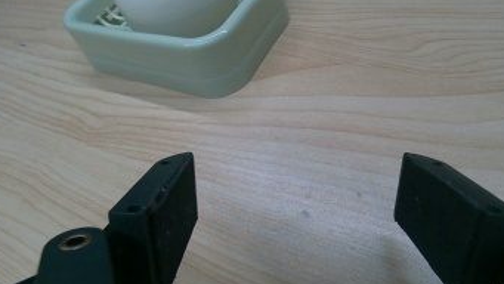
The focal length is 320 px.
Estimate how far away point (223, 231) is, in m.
0.132
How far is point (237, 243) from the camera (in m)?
0.129
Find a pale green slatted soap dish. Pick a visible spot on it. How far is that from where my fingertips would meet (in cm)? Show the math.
Where the fingertips would meet: at (295, 181), depth ≈ 11.2 cm
Pale green slatted soap dish: at (204, 65), depth ≈ 15.8 cm
Ahead = object depth - fingertip depth = 15.8 - 11.2 = 4.6 cm
Right of the fingertips ≈ -4.1 cm
Down from the fingertips ≈ -5.4 cm
Distance = √(ahead² + right² + down²) = √(4.6² + (-4.1)² + (-5.4)²) = 8.2 cm
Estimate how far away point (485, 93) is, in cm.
14.4
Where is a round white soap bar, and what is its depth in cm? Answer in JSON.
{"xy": [172, 11], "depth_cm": 15.7}
